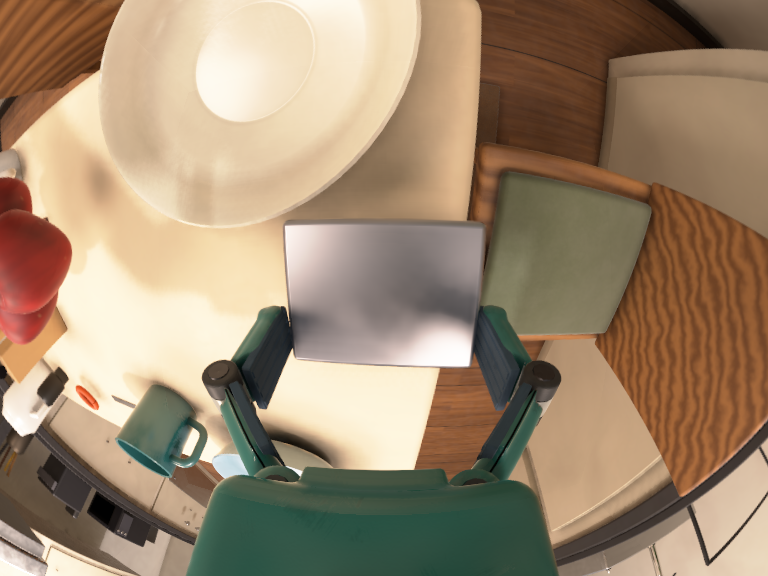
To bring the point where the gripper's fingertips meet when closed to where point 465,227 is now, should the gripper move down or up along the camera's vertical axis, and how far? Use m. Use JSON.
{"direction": "up", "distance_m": 0.045}

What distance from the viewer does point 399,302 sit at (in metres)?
0.13

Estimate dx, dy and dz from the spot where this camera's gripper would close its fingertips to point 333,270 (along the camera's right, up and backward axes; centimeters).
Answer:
(-2.1, 2.8, 1.1)

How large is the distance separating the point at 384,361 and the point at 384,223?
0.209 feet

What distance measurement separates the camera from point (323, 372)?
23.8 cm

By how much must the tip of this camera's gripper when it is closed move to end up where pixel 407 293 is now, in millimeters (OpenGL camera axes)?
(11, 18, 10)

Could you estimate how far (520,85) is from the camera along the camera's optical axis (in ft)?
2.24

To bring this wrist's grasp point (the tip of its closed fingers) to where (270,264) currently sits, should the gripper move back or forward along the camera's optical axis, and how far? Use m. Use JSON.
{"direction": "forward", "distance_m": 0.052}

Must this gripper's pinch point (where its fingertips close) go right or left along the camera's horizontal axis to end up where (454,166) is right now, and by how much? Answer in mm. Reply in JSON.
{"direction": "right", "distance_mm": 41}

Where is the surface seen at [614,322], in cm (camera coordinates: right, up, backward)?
(53.4, -8.0, -51.8)

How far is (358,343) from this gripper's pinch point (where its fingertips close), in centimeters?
1.2

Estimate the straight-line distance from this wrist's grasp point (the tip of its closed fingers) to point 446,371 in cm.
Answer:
125.9

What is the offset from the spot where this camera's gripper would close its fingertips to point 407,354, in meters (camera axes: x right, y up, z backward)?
(0.012, -0.011, 0.002)

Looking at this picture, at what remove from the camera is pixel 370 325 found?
130mm

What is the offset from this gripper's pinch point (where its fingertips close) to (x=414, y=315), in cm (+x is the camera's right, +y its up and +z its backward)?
(1.5, 0.8, 0.8)

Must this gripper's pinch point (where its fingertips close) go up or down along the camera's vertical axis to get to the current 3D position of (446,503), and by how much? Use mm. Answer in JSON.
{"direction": "down", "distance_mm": 20}

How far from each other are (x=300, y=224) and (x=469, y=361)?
0.329 ft

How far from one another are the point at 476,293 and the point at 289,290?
8.4cm

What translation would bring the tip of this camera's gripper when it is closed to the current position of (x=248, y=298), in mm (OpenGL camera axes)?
(-101, 12, -67)

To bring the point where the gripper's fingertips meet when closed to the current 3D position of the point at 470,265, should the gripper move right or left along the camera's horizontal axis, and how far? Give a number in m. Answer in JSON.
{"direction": "right", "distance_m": 0.038}
